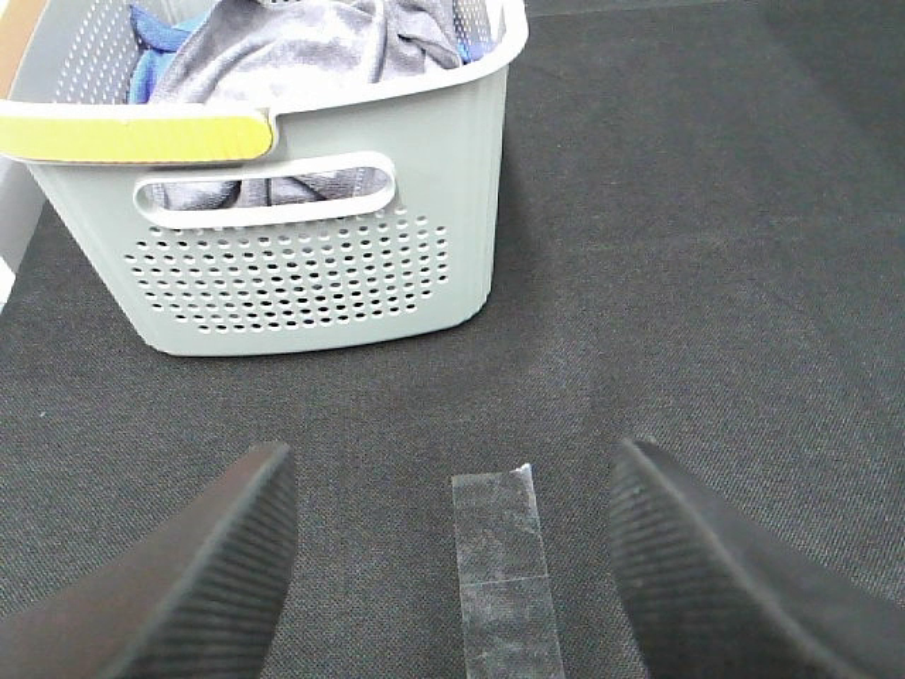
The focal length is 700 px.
Q: you're the gripper. is the grey perforated basket at 311,269 less than 600 millimeters from your fingertips? Yes or no?
A: Yes
